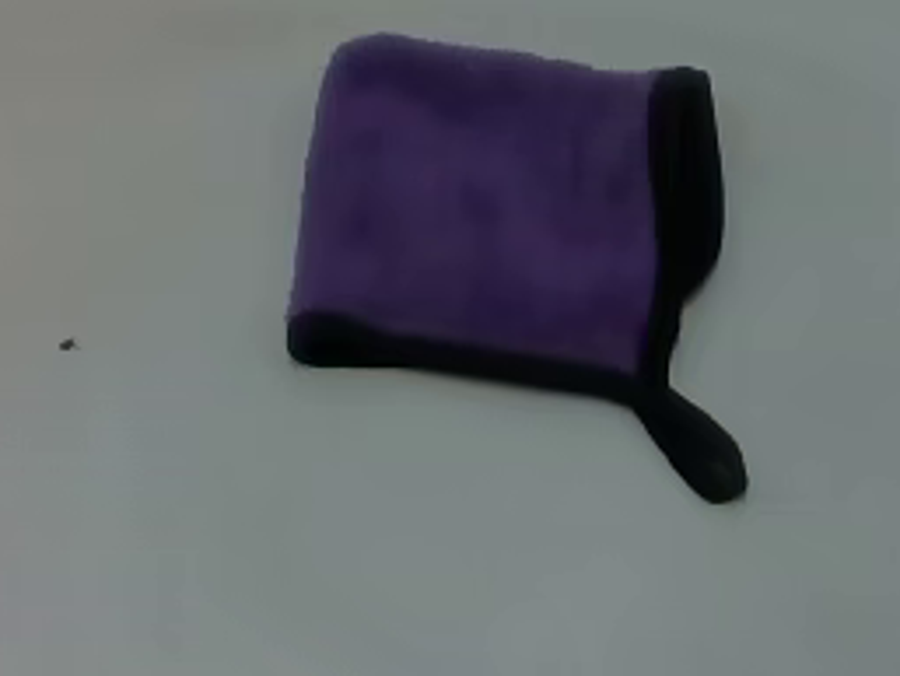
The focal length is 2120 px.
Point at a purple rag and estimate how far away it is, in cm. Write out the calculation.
Location: (513, 222)
Edge pixels: (298, 239), (698, 285)
Size in the image = √((698 - 298)² + (285 - 239)²) = 403 px
True size ≈ 11.5 cm
Distance = focal length × true size / size in the image = 2120 × 11.5 / 403 = 60.5 cm
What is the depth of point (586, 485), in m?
0.58
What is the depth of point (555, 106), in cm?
63.5
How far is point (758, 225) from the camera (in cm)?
62.8
